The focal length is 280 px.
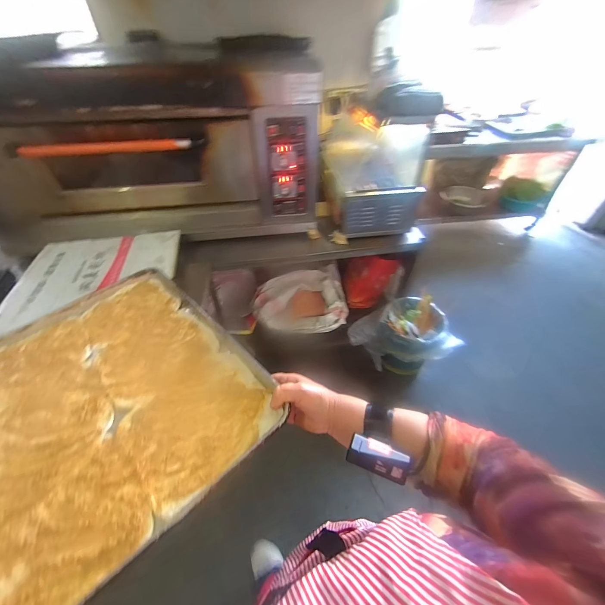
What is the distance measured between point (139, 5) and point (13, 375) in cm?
187.6

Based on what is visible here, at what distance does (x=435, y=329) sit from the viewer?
4.755ft

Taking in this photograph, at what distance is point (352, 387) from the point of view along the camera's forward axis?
5.139 ft

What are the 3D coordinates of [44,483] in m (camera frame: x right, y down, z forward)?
(-0.333, 0.234, 0.364)

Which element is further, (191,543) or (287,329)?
(287,329)

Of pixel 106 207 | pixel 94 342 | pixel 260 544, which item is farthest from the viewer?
pixel 106 207

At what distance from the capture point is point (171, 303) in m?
0.64

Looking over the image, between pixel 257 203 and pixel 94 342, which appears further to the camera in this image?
pixel 257 203

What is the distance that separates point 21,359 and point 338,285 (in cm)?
134.7

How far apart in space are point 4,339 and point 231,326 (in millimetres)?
1050

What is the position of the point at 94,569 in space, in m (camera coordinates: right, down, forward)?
(-0.214, 0.273, 0.289)

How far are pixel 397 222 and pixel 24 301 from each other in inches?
55.28

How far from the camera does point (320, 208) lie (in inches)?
52.78

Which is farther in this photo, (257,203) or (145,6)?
(145,6)

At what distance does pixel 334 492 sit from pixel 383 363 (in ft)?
2.13

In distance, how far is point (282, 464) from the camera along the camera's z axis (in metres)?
1.23

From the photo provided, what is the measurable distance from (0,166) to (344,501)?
1.82 meters

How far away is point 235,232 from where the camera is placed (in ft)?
4.43

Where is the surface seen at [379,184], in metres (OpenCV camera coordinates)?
(0.347, -0.534, 1.274)

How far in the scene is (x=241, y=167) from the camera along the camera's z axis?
1111 millimetres

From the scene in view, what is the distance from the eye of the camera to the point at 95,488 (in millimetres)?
347

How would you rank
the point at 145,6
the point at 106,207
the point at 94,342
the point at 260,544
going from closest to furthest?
1. the point at 94,342
2. the point at 260,544
3. the point at 106,207
4. the point at 145,6

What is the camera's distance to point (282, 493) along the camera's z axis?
1.19 m
